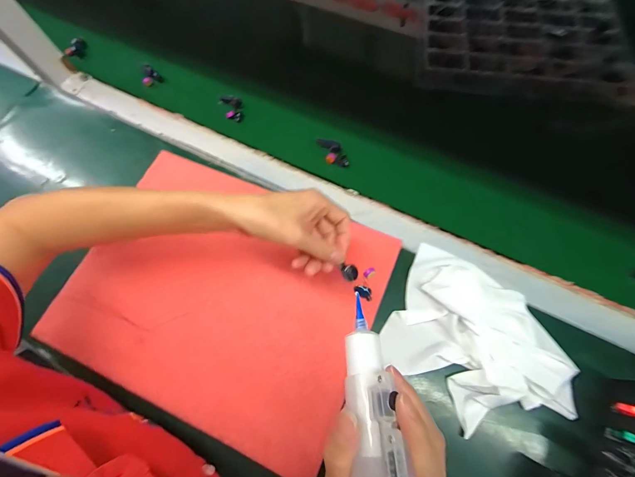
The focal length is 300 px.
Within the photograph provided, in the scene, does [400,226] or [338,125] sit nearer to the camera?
[400,226]

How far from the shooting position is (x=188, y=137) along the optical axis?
424mm

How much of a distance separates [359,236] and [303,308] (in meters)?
0.102

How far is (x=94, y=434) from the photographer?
8.31 inches

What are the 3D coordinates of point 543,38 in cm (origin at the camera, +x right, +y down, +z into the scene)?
(33.3, -29.5, 44.0)

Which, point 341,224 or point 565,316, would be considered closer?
point 341,224

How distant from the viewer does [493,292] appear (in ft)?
1.056

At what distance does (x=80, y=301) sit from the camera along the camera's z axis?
34.7 cm

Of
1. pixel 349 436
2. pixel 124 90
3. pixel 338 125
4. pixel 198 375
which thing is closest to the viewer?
pixel 349 436

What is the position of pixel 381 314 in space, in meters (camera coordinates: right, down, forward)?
(0.071, 0.084, 0.331)

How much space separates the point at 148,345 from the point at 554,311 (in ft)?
1.459

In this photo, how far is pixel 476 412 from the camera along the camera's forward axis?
289 mm

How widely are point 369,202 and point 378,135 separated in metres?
0.108

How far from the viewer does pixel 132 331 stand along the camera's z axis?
1.101ft

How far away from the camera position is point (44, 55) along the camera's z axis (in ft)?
1.446

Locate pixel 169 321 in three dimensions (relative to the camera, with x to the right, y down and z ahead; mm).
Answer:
(-167, 94, 337)

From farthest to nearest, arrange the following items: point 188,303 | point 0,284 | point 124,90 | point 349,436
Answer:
1. point 124,90
2. point 188,303
3. point 0,284
4. point 349,436

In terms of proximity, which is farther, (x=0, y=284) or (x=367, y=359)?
(x=0, y=284)

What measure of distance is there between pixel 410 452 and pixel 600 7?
679 mm

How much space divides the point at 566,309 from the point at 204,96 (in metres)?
0.539

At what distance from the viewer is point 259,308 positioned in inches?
13.05

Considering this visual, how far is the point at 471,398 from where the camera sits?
29.2 centimetres

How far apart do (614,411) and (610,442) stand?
0.026 m
